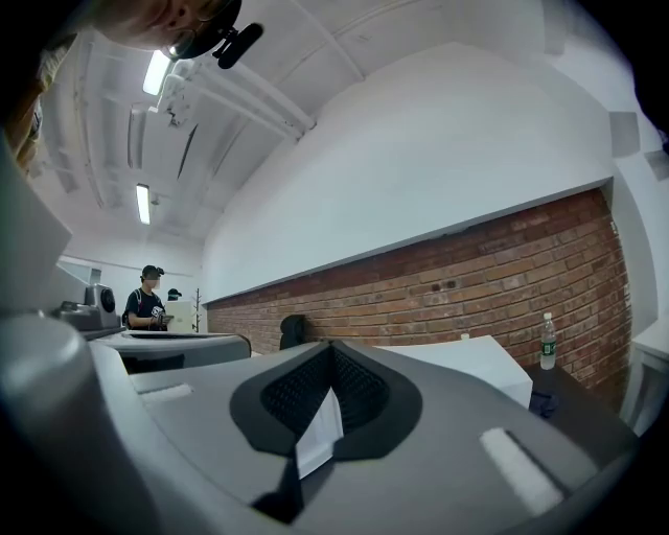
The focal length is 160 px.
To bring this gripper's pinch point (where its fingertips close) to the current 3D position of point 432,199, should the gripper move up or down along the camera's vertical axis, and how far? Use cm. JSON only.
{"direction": "up", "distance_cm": 34.4}

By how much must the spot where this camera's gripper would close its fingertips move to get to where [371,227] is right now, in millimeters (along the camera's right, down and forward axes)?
(193, -243, 666)

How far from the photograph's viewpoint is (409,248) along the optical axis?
0.772 metres

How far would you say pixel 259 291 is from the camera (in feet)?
5.216

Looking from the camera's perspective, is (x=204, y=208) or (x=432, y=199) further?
(x=204, y=208)

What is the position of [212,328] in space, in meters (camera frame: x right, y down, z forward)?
(-2.600, 1.362, 2.742)

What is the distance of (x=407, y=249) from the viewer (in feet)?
2.553

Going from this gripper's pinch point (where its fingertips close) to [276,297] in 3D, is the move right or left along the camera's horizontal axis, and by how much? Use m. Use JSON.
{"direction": "left", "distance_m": 0.529}

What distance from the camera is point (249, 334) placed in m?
1.659

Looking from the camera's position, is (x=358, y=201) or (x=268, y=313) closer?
(x=358, y=201)

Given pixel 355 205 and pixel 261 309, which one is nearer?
pixel 355 205

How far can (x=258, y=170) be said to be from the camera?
72.39 inches

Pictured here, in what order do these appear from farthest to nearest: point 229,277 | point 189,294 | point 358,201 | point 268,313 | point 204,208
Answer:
point 189,294, point 204,208, point 229,277, point 268,313, point 358,201

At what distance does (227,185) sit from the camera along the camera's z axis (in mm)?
2098

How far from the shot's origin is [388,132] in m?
0.763

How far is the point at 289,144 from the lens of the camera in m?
1.467

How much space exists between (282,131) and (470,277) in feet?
6.179

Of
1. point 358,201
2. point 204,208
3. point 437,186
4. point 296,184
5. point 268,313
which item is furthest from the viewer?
point 204,208

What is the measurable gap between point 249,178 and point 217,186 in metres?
0.623

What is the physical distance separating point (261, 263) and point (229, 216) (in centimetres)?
163.6

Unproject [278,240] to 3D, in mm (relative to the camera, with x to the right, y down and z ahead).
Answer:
(-465, -199, 1258)

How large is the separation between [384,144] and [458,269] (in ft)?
2.600

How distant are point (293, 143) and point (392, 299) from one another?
176.0cm

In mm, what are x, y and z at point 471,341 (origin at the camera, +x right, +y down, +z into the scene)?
(429, 239, 373)

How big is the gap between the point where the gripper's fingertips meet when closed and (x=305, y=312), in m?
1.100

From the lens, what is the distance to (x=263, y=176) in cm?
169.0

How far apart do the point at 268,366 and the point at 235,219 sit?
2553mm
